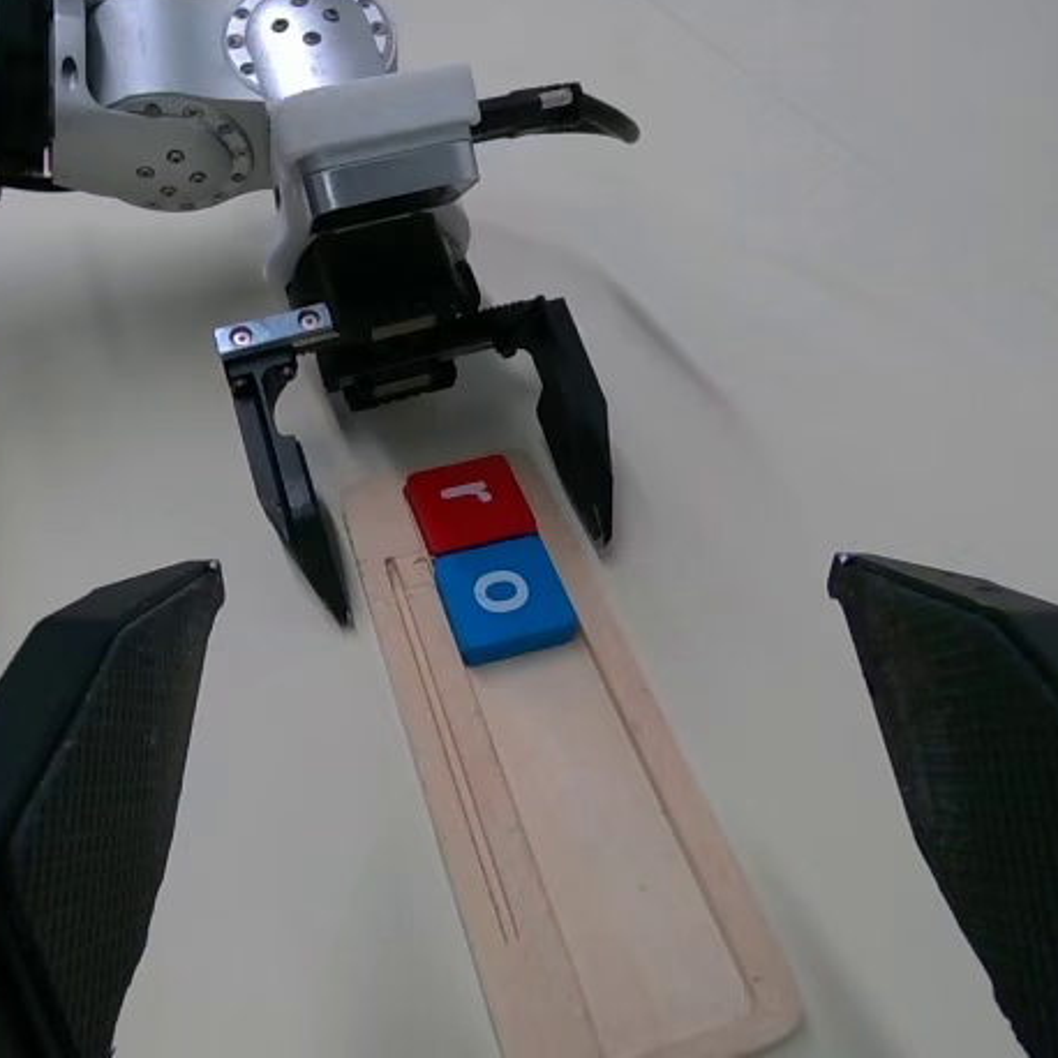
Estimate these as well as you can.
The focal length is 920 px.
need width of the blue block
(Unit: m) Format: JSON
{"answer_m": 0.03}
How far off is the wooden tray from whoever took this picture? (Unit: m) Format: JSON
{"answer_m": 0.20}
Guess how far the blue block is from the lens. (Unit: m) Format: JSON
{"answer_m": 0.24}
